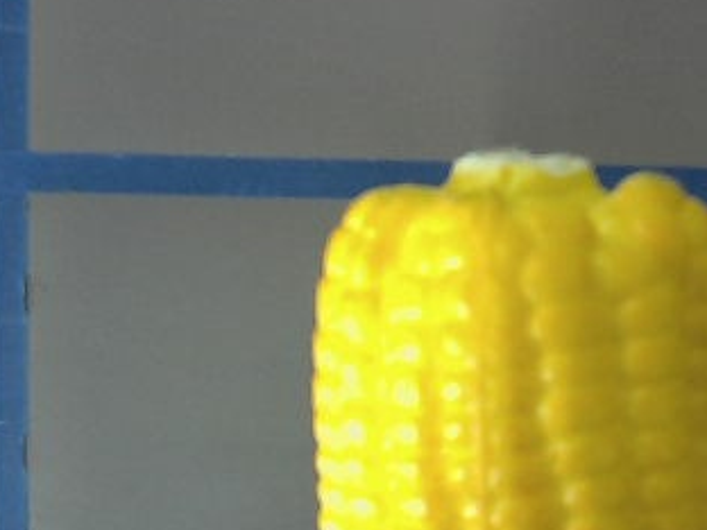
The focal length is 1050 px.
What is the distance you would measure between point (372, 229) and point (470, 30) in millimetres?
140

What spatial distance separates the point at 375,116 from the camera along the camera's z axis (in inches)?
9.90

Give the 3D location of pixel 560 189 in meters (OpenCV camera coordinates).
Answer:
(0.023, -0.009, 0.119)

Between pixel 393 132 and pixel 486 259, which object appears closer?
pixel 486 259

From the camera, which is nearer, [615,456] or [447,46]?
[615,456]

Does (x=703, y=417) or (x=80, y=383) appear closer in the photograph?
(x=703, y=417)

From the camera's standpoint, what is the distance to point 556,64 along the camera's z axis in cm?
24.9

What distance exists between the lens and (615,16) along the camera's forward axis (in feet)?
0.814

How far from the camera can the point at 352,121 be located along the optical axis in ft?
0.826

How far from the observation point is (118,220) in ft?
0.837

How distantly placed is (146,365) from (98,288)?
2.1 cm

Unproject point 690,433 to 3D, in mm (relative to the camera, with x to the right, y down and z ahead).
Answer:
(37, 18, 112)

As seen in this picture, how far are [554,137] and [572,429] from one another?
0.495 feet

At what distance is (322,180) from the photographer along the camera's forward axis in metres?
0.252

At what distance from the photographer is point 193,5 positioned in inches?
9.99

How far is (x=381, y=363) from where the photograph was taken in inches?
4.51

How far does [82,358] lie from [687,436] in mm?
176

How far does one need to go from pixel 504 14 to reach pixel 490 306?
155 mm

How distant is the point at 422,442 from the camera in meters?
0.111

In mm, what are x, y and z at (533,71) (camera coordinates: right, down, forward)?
(42, -45, 249)

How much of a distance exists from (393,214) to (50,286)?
0.155 metres
